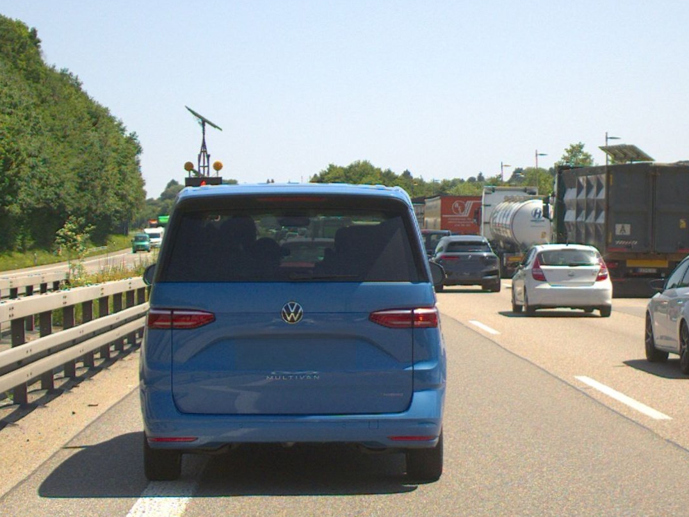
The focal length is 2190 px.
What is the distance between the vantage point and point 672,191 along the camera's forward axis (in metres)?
59.3

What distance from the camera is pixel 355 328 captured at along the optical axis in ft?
42.0

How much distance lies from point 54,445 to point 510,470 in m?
3.73

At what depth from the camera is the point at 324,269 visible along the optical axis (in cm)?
1288

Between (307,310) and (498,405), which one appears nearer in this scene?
(307,310)

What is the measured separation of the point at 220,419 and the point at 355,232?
1338 mm

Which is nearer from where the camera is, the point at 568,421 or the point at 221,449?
the point at 221,449

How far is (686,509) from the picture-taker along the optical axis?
1242 cm

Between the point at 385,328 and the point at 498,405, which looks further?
the point at 498,405

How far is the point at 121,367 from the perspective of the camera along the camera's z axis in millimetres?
25812

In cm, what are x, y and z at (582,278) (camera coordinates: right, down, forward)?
(476, 40, 4394)

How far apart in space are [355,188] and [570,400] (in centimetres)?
810

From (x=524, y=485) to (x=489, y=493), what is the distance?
1.97 ft

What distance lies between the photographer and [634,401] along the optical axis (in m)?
20.8

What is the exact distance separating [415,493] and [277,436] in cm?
103

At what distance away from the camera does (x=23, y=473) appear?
14.5 metres

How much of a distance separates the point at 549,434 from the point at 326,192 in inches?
186

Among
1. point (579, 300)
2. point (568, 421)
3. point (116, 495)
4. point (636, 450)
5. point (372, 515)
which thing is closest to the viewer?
point (372, 515)

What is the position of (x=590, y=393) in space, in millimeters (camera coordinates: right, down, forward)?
(2450, 1335, 21794)

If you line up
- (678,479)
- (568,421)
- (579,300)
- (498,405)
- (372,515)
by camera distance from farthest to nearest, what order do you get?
(579,300), (498,405), (568,421), (678,479), (372,515)

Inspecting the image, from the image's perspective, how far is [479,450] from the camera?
15.9 metres

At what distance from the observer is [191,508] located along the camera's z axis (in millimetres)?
12445

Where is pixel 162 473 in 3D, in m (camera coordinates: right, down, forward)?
(-1.09, 1.28, 13.16)
